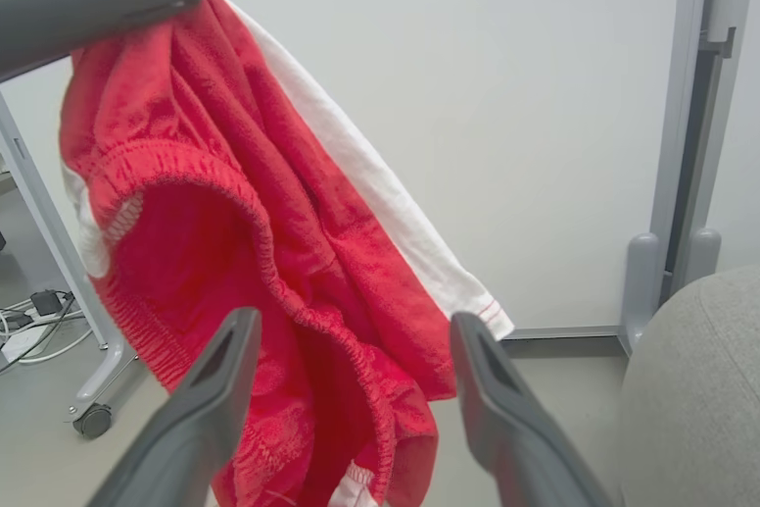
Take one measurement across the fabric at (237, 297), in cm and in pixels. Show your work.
True span: about 11.0 cm
Edge pixels: (136, 350), (414, 205)
Span in the image = sqrt((414 - 136)^2 + (350 - 205)^2) = 314 px
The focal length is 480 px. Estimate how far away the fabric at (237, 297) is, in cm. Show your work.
Depth = focal length * true span / span in the image = 480 * 11.0 / 314 = 16.8 cm
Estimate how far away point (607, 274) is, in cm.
73.6
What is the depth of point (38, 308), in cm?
130.5
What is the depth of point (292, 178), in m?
0.166
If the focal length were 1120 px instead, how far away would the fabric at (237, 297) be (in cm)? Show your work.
Depth = focal length * true span / span in the image = 1120 * 11.0 / 314 = 39.2 cm
